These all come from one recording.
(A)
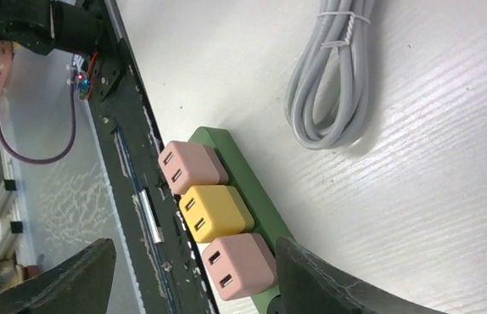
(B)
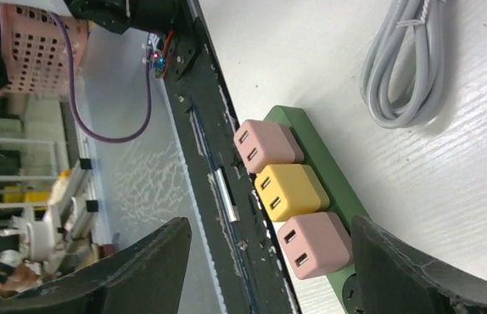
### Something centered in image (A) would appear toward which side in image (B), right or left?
right

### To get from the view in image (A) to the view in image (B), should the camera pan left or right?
left

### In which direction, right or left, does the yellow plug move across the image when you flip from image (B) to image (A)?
left

